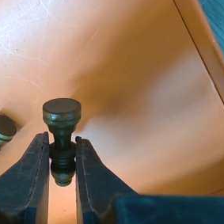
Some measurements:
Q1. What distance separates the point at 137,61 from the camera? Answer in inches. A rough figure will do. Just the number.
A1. 6

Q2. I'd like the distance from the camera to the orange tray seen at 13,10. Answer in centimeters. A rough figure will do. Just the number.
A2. 15

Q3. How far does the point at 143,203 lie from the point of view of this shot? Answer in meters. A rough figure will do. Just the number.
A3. 0.03

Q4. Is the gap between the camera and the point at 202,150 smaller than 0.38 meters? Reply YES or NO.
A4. YES

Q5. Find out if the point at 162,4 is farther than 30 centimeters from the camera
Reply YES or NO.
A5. NO

